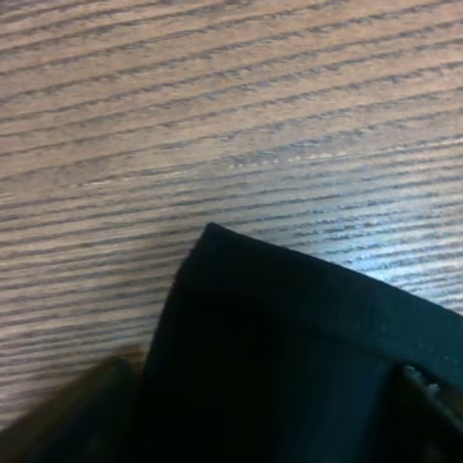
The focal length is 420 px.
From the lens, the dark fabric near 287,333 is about 3.9 in away.
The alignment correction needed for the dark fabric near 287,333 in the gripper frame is 0.2 in to the right and 0.3 in up.
